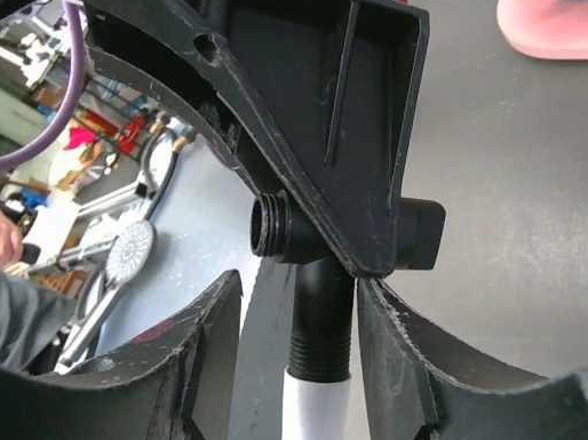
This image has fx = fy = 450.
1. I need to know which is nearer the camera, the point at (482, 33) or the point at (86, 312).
the point at (482, 33)
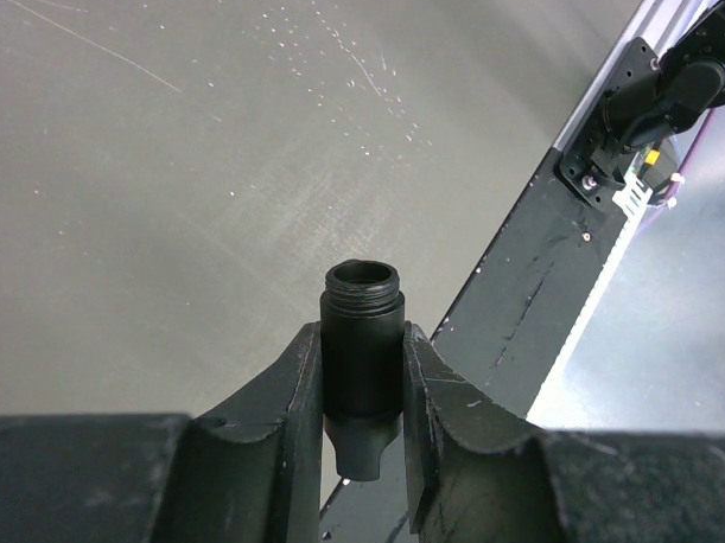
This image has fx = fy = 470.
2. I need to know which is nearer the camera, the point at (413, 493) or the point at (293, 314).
the point at (413, 493)
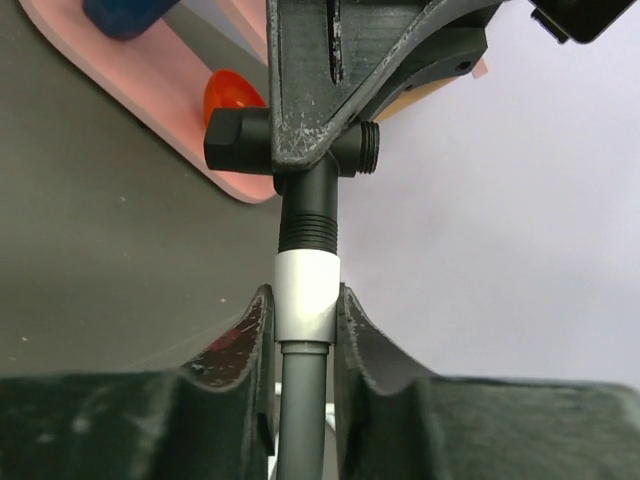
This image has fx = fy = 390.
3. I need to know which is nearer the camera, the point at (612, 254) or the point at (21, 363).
the point at (21, 363)
